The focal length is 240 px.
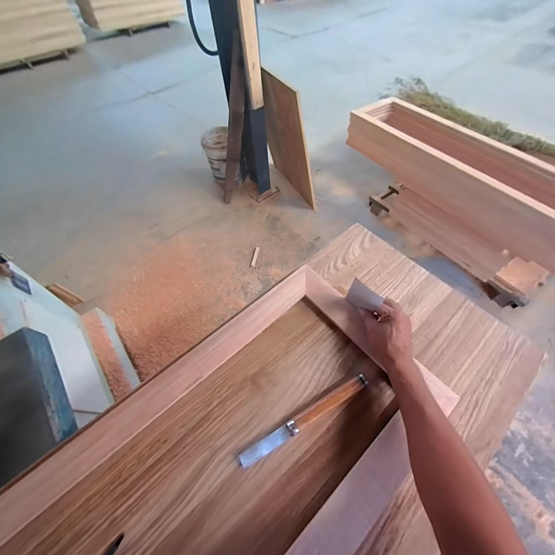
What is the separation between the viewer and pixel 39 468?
390 mm

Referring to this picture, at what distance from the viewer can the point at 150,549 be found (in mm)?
355

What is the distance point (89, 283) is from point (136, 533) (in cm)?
166.0

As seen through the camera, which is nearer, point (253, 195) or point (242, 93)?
point (242, 93)

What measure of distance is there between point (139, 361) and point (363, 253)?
134.4cm

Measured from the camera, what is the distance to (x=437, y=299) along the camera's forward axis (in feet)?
1.817

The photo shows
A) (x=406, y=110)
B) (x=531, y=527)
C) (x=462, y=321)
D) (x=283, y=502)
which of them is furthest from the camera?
(x=406, y=110)

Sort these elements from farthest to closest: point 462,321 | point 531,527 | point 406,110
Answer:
1. point 406,110
2. point 531,527
3. point 462,321

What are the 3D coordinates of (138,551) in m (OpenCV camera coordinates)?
(-0.204, 0.402, 0.353)

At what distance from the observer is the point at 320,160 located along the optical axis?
2298 millimetres

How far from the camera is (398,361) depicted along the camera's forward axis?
406 mm

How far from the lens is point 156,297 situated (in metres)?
1.548

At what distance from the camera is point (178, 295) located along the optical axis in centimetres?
155.3

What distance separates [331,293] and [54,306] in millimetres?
1337

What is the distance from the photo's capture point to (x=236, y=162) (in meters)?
1.742

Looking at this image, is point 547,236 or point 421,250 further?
point 421,250

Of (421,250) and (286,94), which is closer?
(286,94)

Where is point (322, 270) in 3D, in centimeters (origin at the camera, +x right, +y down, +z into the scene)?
(11.5, -1.9, 61.0)

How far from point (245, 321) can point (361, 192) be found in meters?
1.953

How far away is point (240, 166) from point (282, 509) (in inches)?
83.53

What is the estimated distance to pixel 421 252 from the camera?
1717 millimetres

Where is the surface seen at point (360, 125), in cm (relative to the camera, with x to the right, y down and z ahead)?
(54.0, -99.3, 157.4)

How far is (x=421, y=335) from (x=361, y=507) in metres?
0.322
